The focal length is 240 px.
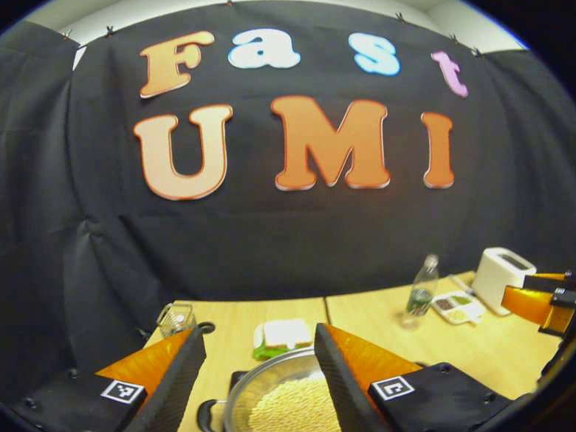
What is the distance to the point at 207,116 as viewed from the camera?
1.898 ft

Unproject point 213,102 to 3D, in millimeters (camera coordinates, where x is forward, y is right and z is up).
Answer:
(569, -197, 367)

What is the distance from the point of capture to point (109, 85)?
499 millimetres

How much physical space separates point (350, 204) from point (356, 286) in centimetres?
32.4

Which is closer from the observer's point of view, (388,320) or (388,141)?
(388,320)

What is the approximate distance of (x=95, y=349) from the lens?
47.0 cm

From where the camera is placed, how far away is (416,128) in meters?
0.592

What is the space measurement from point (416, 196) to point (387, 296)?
0.346 metres

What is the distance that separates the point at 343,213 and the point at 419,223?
0.864ft

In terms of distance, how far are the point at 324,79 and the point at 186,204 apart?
0.587 meters

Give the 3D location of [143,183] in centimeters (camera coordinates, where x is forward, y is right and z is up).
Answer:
(62.4, -43.9, 12.1)

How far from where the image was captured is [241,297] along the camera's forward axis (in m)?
0.763

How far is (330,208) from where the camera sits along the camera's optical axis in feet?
2.175

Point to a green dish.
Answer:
[266, 353]

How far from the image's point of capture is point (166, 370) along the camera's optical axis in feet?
0.240

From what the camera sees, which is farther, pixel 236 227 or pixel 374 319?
pixel 236 227

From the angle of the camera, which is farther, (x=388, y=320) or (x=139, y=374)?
(x=388, y=320)

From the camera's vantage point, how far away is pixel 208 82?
54.6 cm
